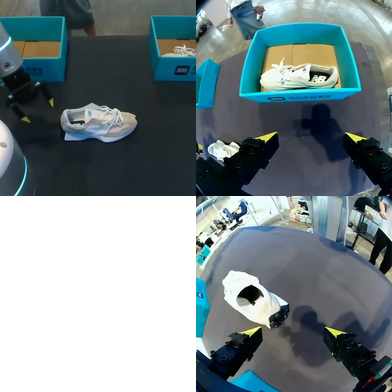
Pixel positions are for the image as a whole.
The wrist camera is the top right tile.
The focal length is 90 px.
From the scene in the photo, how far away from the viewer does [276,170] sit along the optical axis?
32.7 cm

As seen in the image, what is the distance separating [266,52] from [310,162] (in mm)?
564

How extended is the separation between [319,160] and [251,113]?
361mm

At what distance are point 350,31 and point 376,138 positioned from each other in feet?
6.792

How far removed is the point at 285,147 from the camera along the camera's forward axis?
343 mm

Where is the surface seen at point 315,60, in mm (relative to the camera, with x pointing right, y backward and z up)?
(91, -385, 174)

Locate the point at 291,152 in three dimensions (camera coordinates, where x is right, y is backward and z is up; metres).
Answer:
(-0.022, -0.336, -0.227)

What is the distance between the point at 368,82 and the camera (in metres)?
0.337

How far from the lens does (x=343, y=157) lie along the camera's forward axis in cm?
29.6

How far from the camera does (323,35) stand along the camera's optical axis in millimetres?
333

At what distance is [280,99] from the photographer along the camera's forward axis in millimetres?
321

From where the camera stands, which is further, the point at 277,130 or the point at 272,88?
the point at 277,130

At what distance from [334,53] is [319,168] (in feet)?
1.803

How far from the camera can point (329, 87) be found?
28.1 cm

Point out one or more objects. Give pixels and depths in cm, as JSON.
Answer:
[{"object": "boxed shoe", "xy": [299, 77], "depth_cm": 26.1}]

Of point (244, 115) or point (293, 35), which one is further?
point (244, 115)

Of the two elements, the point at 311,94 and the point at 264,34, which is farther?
the point at 264,34

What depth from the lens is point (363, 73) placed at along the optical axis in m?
0.347
